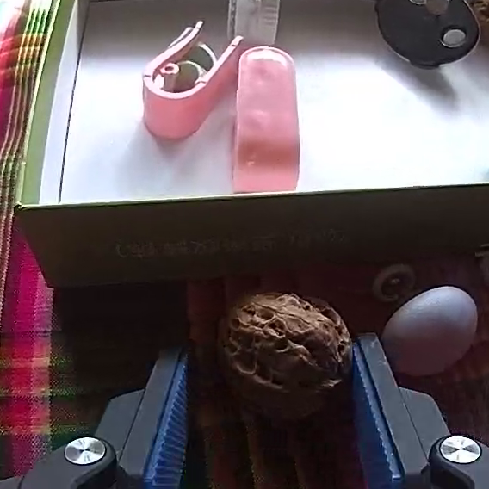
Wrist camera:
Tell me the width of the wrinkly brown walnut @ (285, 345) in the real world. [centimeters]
Side to side, the width of the wrinkly brown walnut @ (285, 345) is about 2.8cm.
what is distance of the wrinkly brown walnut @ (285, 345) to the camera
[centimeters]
The depth of the wrinkly brown walnut @ (285, 345) is 10.7cm.
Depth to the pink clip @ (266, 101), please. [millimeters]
The z-distance from the camera to the pink clip @ (266, 101) is 150mm.
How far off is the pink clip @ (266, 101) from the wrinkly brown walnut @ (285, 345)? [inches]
The segment joining the wrinkly brown walnut @ (285, 345) and the pink clip @ (266, 101) has a length of 2.9in.
